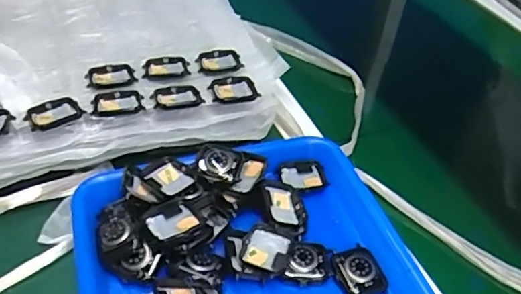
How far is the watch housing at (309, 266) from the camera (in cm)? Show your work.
Opposite edges: (283, 273), (331, 273)
Physical size: about 3.9 cm
Size in pixels = 331 - 283 = 48 px
Focal length: about 510 px
Depth = focal length * physical size / size in pixels = 510 * 3.9 / 48 = 41.4 cm
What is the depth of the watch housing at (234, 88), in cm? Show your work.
Opposite edges: (208, 89), (254, 84)
Physical size: about 4.7 cm
Size in pixels = sqrt((254 - 208)^2 + (89 - 84)^2) = 46 px
Depth = focal length * physical size / size in pixels = 510 * 4.7 / 46 = 52.1 cm
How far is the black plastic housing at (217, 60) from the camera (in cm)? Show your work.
Opposite edges: (196, 61), (239, 55)
Physical size: about 4.6 cm
Size in pixels = sqrt((239 - 196)^2 + (61 - 55)^2) = 43 px
Depth = focal length * physical size / size in pixels = 510 * 4.6 / 43 = 54.6 cm
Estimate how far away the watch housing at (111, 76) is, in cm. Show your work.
Opposite edges: (85, 77), (134, 71)
Physical size: about 5.0 cm
Size in pixels = sqrt((134 - 85)^2 + (77 - 71)^2) = 49 px
Depth = focal length * physical size / size in pixels = 510 * 5.0 / 49 = 52.0 cm
